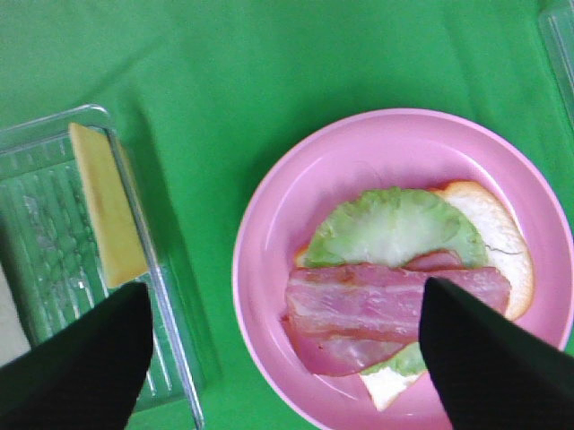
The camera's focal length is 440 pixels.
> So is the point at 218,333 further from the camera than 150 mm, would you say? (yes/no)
Yes
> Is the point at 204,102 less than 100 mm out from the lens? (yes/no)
No
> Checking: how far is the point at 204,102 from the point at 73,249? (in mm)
It's about 130 mm.
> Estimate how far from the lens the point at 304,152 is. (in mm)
It's 271 mm away.
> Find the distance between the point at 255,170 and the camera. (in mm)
296 mm from the camera.
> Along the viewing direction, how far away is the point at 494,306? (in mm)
I'd estimate 270 mm.
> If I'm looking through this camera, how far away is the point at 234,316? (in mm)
I'd say 298 mm.
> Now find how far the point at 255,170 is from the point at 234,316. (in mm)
approx 99 mm
